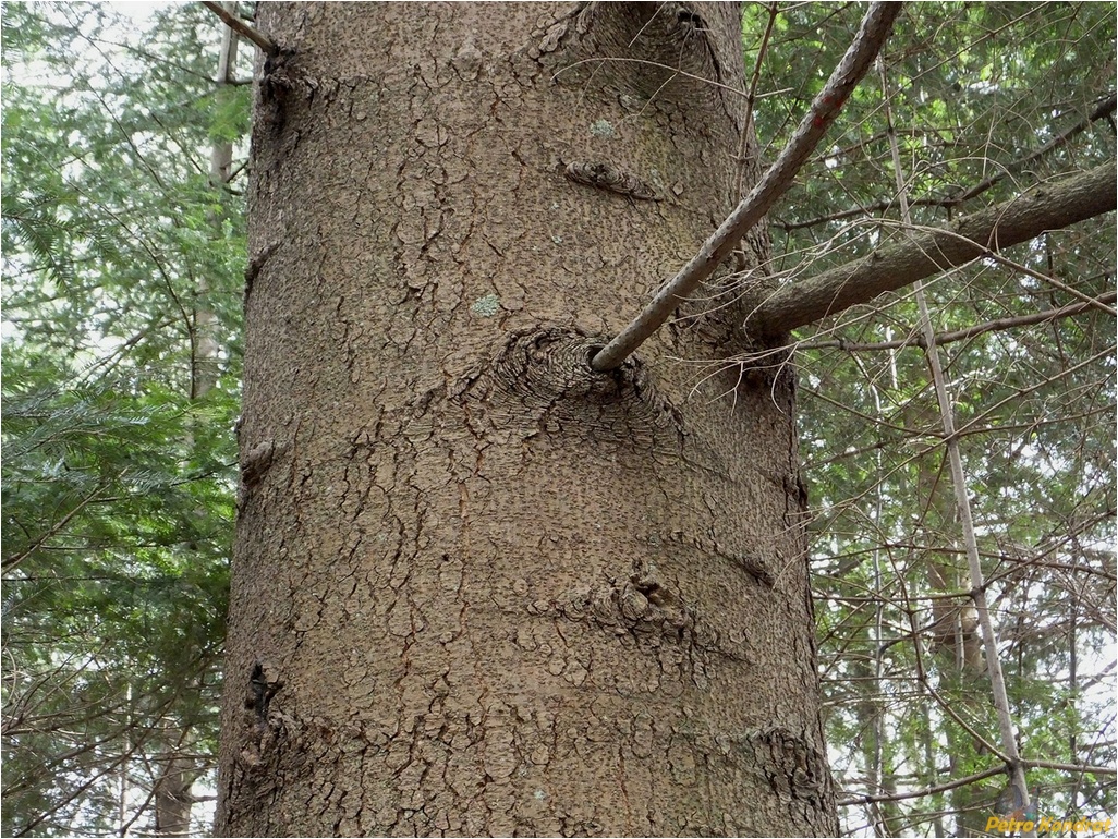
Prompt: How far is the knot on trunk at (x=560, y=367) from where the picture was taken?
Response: 142.6 cm

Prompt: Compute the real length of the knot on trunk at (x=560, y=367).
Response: 13.2 cm

